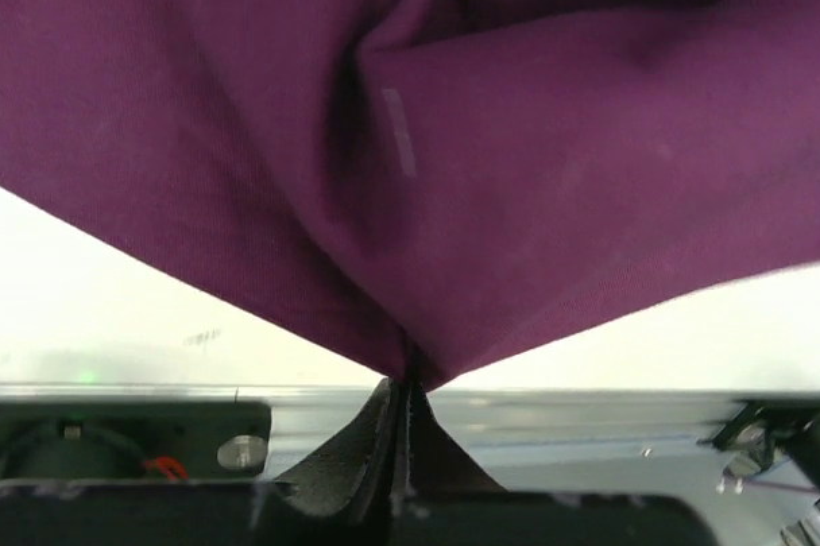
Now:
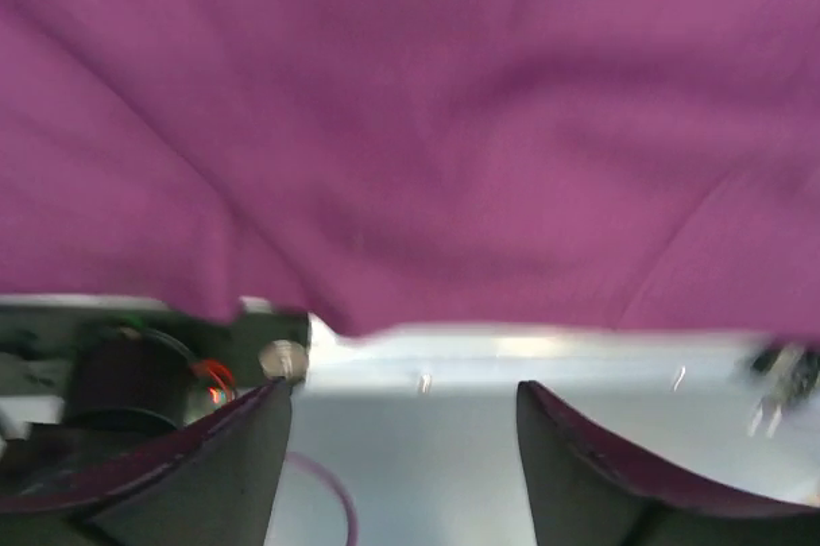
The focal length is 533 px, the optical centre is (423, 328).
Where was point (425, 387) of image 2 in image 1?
hidden
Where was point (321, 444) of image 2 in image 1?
hidden
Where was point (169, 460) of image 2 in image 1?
on the gripper
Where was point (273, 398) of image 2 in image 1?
on the gripper
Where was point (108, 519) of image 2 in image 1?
on the gripper
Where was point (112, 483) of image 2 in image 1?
on the gripper
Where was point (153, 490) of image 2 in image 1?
on the gripper
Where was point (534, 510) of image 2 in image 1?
on the gripper
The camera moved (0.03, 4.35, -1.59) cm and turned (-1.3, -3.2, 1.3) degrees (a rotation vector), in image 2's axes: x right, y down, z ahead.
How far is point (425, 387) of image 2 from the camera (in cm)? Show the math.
Same point in image 1: hidden, so can't triangulate
Depth by eye: about 39.7 cm
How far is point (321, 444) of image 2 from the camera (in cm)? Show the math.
Same point in image 1: hidden, so can't triangulate
Depth by eye: about 41.9 cm
